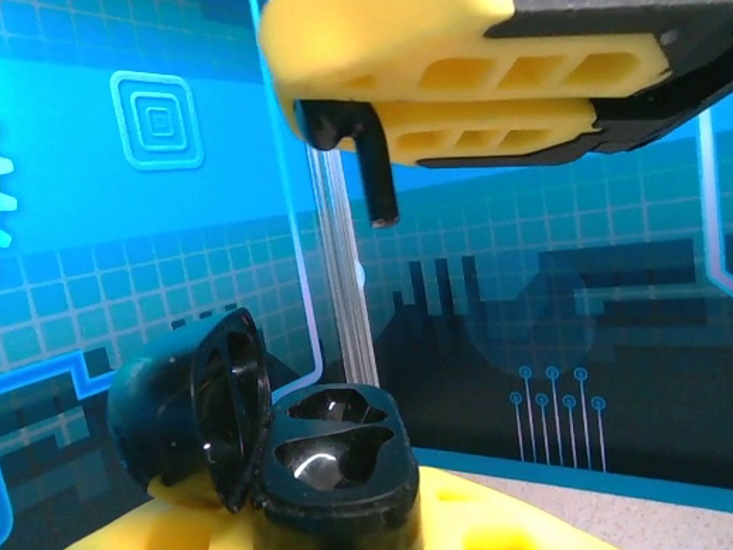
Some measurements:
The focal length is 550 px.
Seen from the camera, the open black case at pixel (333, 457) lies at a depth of 7.4 cm.
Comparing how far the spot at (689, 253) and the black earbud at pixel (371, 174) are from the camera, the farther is the spot at (689, 253).
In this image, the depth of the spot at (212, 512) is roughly 6.6 cm.
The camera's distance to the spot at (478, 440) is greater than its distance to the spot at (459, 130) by 72.2 cm.
